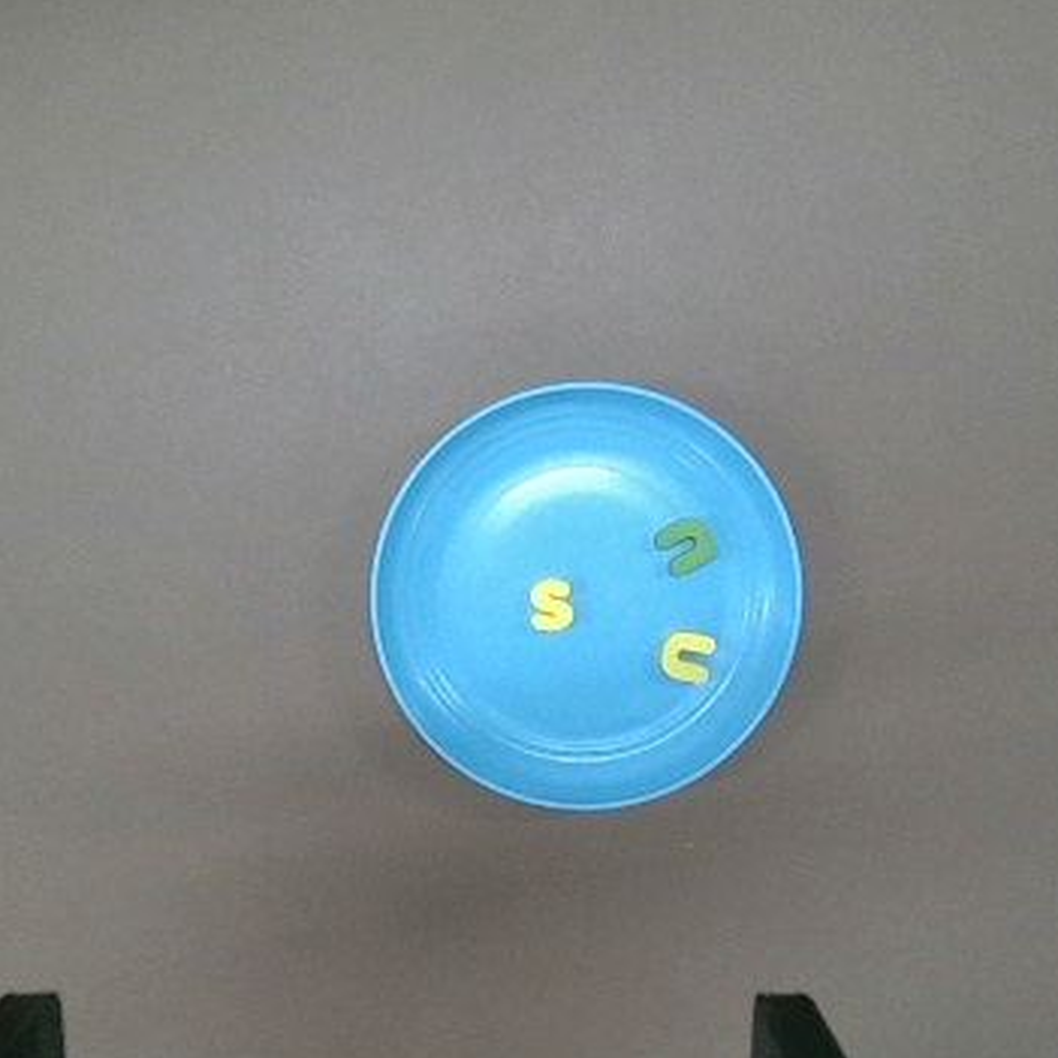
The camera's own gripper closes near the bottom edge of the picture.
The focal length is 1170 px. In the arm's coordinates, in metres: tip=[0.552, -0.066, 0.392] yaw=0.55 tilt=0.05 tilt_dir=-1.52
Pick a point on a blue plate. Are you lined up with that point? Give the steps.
Blue plate: at (586, 586)
Spot straight below the gripper: (485, 598)
Offset right in the image: about 0.048 m
Offset up in the image: about 0.005 m
Image right, in the arm's axes = (cos(yaw), sin(yaw)) = (cos(0.55), sin(0.55)) = (0.853, 0.523)
Image up, in the arm's axes = (-sin(yaw), cos(yaw)) = (-0.523, 0.853)
Move = offset right * image right + offset up * image up = 0.048 * (0.853, 0.523) + 0.005 * (-0.523, 0.853) = (0.038, 0.029) m
Target = tip + move = (0.552, -0.066) + (0.038, 0.029) = (0.590, -0.037) m
Distance to move = sqrt(0.038^2 + 0.029^2) = 0.048 m
Lined up (within 0.02 m)? 0.048 >= 0.02, so no
